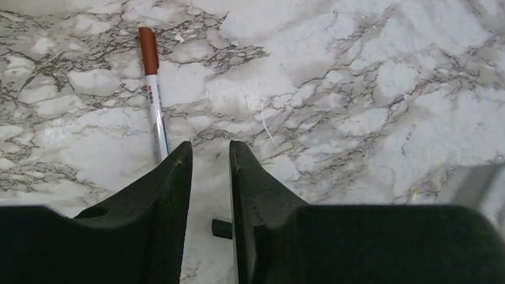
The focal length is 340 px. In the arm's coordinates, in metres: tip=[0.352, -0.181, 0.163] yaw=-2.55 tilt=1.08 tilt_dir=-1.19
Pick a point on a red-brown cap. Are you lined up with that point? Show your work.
Red-brown cap: pixel (148, 37)
Going straight down, the gripper lands at: (152, 155)
Offset right in the picture ≈ -0.010 m
Offset up in the picture ≈ 0.098 m
Picture right, in the arm's axes = (cos(yaw), sin(yaw)) = (cos(-2.55), sin(-2.55)) = (-0.830, -0.558)
Picture up, in the arm's axes = (-sin(yaw), cos(yaw)) = (0.558, -0.830)
Move = offset right · picture right + offset up · picture up = -0.010 · (-0.830, -0.558) + 0.098 · (0.558, -0.830) = (0.063, -0.076) m
Goal = tip + move = (0.352, -0.181) + (0.063, -0.076) = (0.415, -0.257) m
Length of the move = √(0.063² + (-0.076)²) = 0.099 m
Lined up (within 0.02 m)? 0.099 ≥ 0.02, so no
